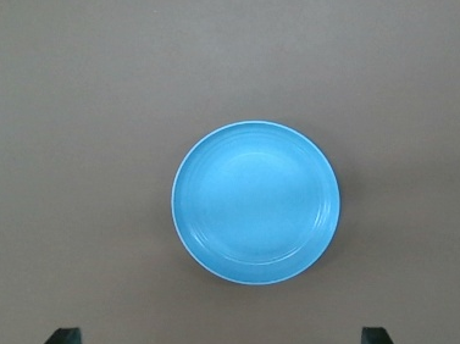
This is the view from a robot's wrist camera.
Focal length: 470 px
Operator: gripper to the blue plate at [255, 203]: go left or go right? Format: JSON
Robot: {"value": "right"}
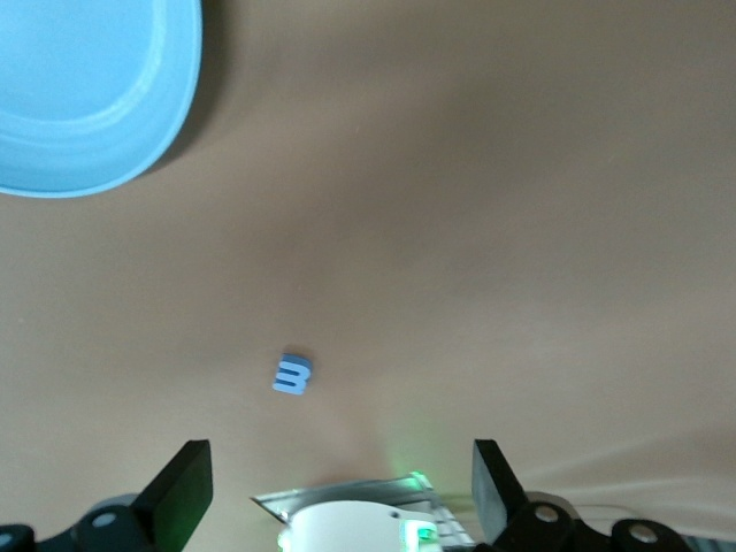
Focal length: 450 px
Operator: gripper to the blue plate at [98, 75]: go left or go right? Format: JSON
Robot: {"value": "left"}
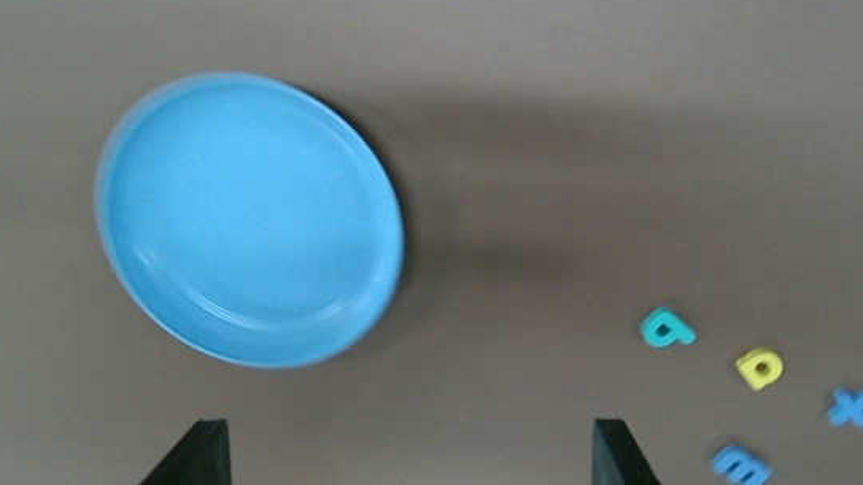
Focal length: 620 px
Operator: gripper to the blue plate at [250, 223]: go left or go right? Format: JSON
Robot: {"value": "left"}
